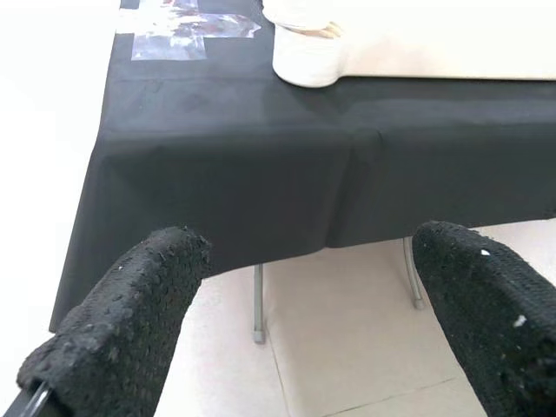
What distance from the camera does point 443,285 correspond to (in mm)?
85

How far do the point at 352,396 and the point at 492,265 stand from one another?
0.91 metres

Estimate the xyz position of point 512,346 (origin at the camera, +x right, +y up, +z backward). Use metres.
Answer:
(0.041, -0.024, -0.062)

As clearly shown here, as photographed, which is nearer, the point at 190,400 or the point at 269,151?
the point at 269,151

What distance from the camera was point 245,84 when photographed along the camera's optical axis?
0.29 metres

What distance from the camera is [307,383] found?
2.809 ft

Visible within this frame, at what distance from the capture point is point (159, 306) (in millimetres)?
70

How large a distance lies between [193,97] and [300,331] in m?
0.81

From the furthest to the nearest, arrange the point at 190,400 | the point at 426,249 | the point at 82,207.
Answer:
the point at 190,400
the point at 82,207
the point at 426,249

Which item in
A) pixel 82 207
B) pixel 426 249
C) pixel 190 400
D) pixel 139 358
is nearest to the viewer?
pixel 139 358

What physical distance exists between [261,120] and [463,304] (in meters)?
0.21

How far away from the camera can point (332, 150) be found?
28.0 cm

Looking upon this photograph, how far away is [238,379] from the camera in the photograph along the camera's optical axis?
838 millimetres

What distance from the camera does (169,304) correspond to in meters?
0.08

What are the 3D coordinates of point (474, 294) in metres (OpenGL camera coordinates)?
(0.040, -0.018, -0.072)

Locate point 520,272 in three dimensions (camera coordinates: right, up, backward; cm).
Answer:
(4.6, -1.2, -6.7)

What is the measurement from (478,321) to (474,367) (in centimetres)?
1.0

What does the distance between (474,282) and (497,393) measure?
0.067 feet

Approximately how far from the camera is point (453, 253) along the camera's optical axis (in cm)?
8.1

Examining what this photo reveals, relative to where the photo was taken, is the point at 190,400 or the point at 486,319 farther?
the point at 190,400

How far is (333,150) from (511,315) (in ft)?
0.75

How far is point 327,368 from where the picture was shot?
2.928 ft

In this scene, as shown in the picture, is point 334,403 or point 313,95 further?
point 334,403
